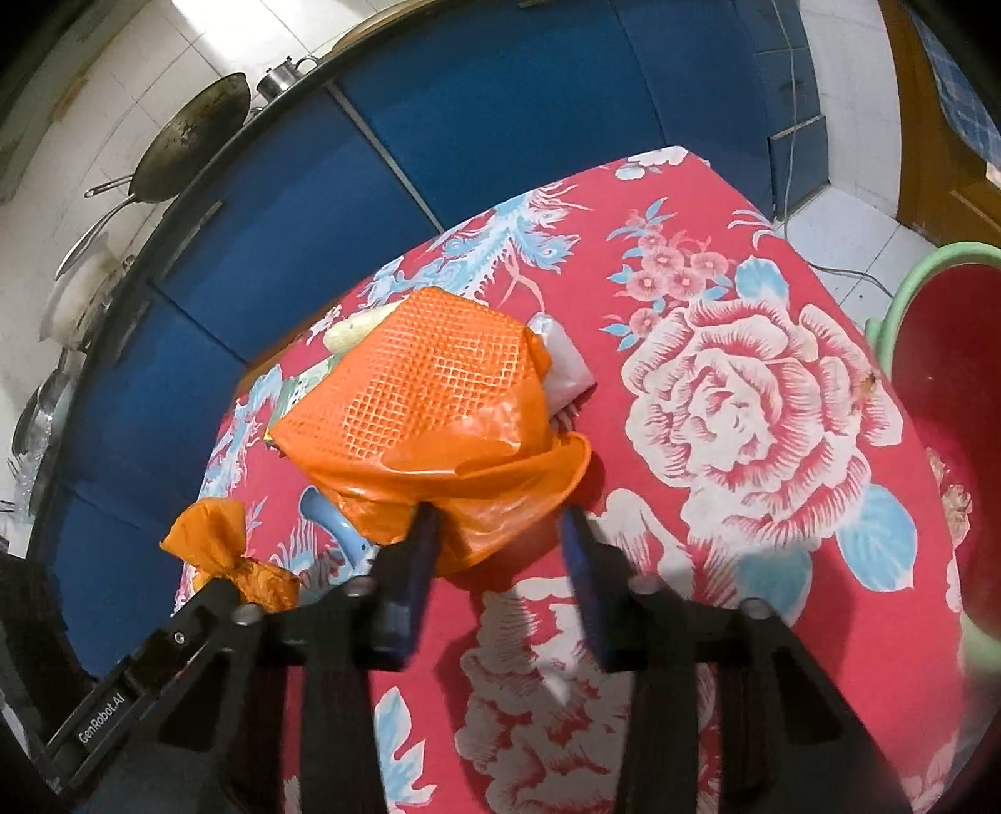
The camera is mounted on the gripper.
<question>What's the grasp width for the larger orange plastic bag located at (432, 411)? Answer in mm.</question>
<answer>91 mm.</answer>
